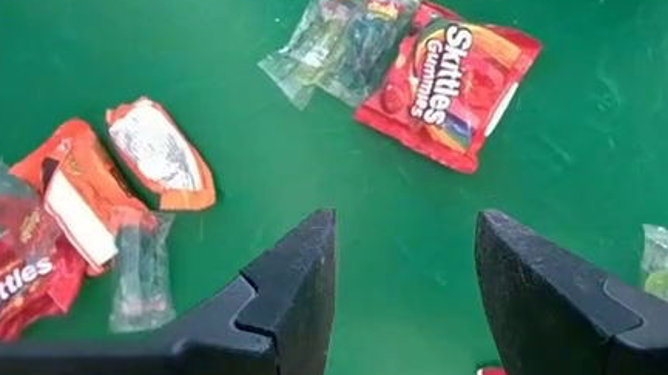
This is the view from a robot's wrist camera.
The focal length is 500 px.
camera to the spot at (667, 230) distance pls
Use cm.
27.1 centimeters.
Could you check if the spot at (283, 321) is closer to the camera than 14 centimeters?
Yes.
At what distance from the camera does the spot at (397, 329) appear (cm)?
Estimated at 29.0 centimeters.
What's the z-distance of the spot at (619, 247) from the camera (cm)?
About 27.5 centimeters.
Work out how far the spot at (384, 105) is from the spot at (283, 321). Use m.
Approximately 0.238 meters.
